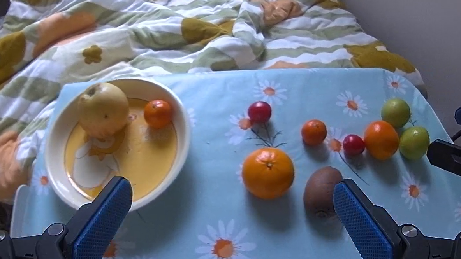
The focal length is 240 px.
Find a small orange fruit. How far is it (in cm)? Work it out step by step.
Position in the image: (269, 168)
Edge pixels: (241, 173), (294, 173)
Apparent size = 294 − 241 = 53 px
Physical size ≈ 5.6 cm
Depth = focal length × physical size / apparent size = 240 × 5.6 / 53 = 25.4 cm
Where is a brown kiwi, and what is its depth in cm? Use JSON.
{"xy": [321, 184], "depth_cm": 24.7}
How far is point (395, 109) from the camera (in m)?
0.323
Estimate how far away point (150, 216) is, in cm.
24.0
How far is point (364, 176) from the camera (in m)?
0.290
